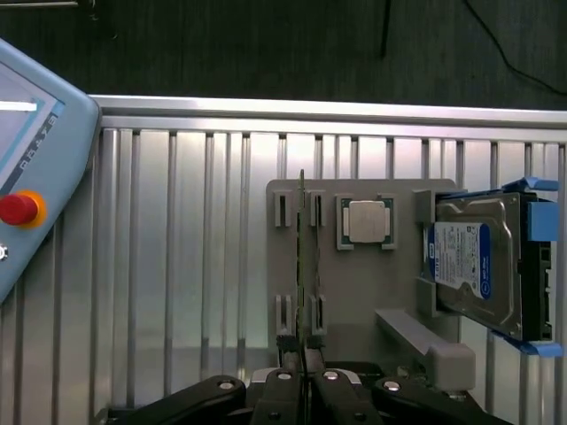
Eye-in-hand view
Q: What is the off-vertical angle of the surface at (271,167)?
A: Roughly 90 degrees.
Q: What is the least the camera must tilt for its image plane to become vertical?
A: Roughly 87 degrees.
